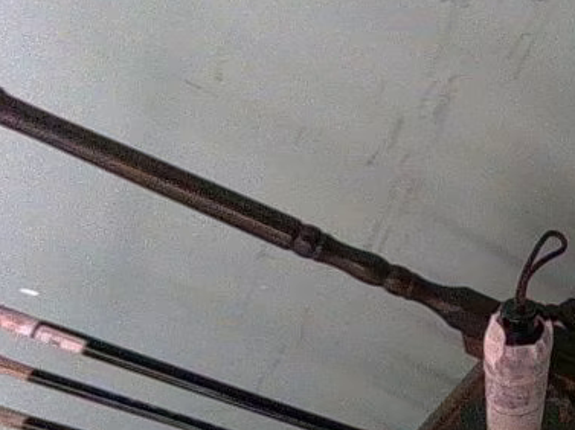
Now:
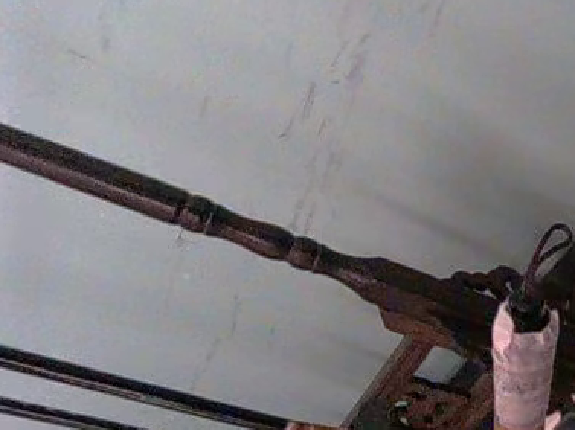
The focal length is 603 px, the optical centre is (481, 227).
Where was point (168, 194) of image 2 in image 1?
[285, 222]
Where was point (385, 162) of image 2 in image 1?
[460, 192]
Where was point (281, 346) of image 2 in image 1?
[344, 357]
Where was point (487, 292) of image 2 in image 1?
[558, 322]
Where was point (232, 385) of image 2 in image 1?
[294, 390]
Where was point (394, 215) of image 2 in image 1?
[463, 241]
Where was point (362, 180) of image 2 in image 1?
[437, 207]
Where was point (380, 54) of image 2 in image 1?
[466, 93]
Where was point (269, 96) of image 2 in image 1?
[359, 128]
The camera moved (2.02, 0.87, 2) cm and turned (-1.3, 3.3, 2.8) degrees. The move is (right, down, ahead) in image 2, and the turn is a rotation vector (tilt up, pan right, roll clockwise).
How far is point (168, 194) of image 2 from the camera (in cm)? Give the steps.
Match in image 1: (285, 222)
Lens distortion: small
Corrected for the turn = (285, 222) rotated by (1.3, -3.3, -2.8) degrees = (245, 219)
Disparity in x = 245 − 168 = 77 px
Pixels from centre = 245 − 481 = -236 px
Depth = (focal length × move right − pixels from centre × move ahead) ÷ disparity = (603 × 2.02 − (-236) × 2) ÷ 77 = (1218.06 − (-472)) ÷ 77 = 1690.06 ÷ 77 = 21.9 cm
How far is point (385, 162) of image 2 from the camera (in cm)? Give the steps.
Match in image 1: (460, 192)
Lens distortion: small
Corrected for the turn = (460, 192) rotated by (1.3, -3.3, -2.8) degrees = (423, 180)
Disparity in x = 423 − 385 = 38 px
Pixels from centre = 423 − 481 = -58 px
Depth = (focal length × move right − pixels from centre × move ahead) ÷ disparity = (603 × 2.02 − (-58) × 2) ÷ 38 = (1218.06 − (-116)) ÷ 38 = 1334.06 ÷ 38 = 35.1 cm
